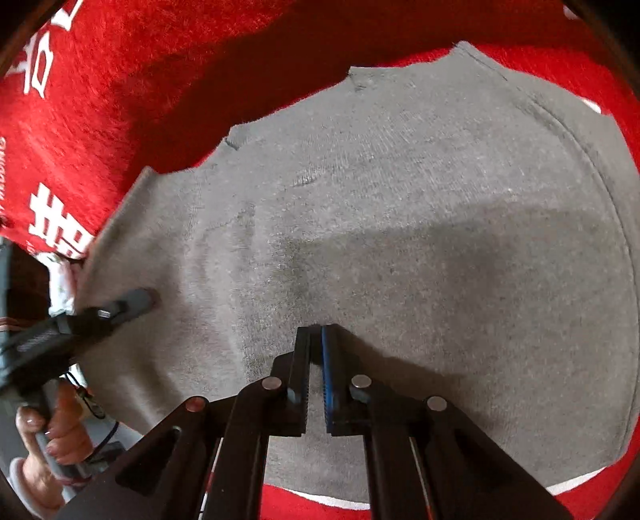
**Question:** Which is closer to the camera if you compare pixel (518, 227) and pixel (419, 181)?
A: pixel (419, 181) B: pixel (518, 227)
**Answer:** B: pixel (518, 227)

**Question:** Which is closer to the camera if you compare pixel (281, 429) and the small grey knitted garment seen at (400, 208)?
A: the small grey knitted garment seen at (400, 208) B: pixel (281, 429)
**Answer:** B: pixel (281, 429)

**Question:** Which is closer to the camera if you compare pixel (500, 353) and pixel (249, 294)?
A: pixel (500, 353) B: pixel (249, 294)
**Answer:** A: pixel (500, 353)

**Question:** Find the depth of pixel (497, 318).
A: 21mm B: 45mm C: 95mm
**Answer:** C: 95mm

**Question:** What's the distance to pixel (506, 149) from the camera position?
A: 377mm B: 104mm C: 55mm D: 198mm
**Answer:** B: 104mm

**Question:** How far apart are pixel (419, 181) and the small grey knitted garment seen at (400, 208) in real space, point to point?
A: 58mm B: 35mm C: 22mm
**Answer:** C: 22mm

